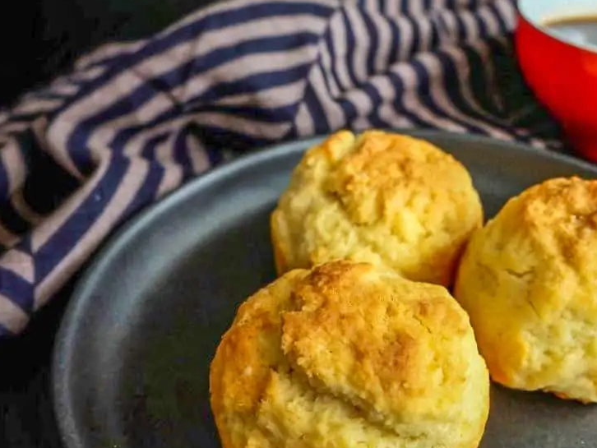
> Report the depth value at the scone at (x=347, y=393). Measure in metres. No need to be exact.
0.28 m.
